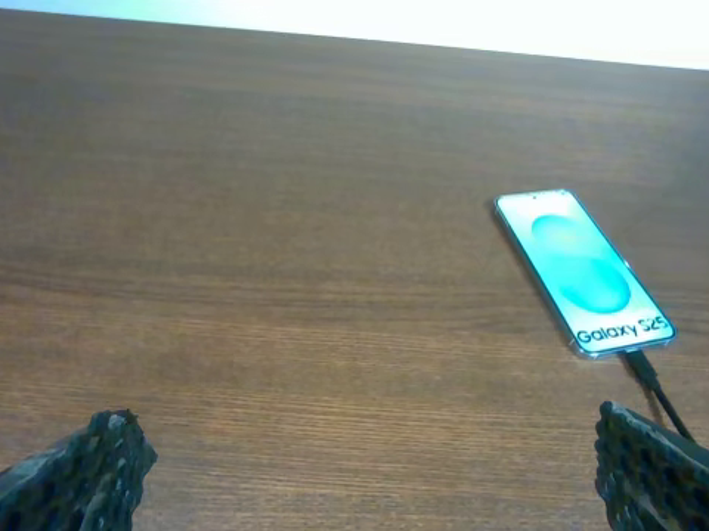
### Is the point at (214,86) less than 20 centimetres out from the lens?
nope

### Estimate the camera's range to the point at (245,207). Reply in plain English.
The camera is separated from the point at (245,207) by 36.7 centimetres.

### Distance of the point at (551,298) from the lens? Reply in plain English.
The camera is separated from the point at (551,298) by 31.3 centimetres.

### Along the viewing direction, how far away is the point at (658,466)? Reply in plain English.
The distance from the camera to the point at (658,466) is 7.5 centimetres.

